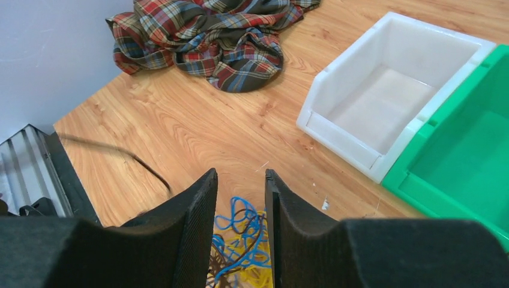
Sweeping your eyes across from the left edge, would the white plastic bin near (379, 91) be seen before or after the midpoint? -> after
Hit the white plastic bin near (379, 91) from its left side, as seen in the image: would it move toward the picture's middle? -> no
